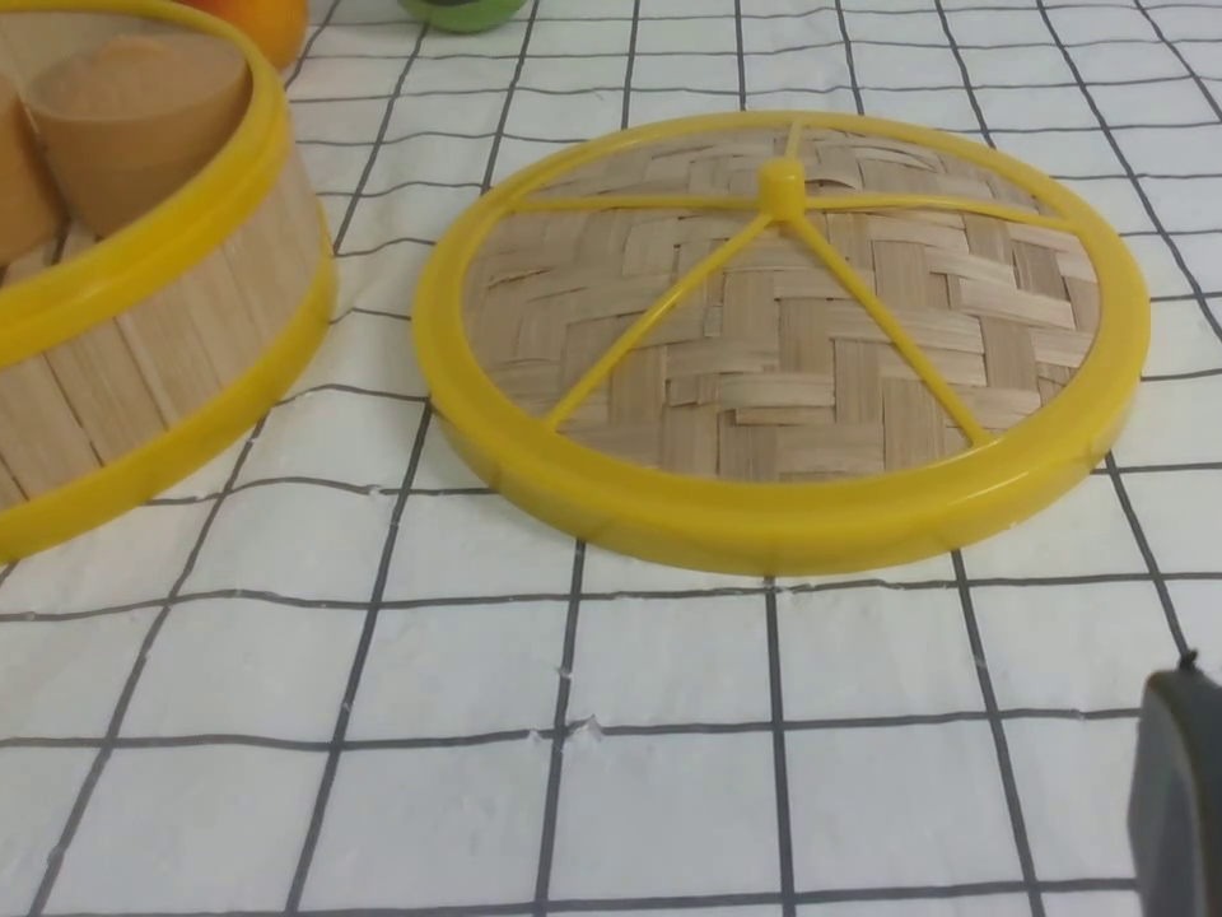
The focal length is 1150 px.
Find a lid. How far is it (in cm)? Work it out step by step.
Pixel: (780, 330)
Edges: (415, 343), (1147, 343)
Apparent span = 1147 − 415 = 732 px
True span ≈ 21.2 cm
Depth = focal length × true span / apparent span = 1150 × 21.2 / 732 = 33.3 cm
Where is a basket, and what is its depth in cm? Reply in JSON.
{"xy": [121, 345], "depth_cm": 29.6}
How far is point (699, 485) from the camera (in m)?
0.293
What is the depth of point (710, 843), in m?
0.244
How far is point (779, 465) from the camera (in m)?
0.295
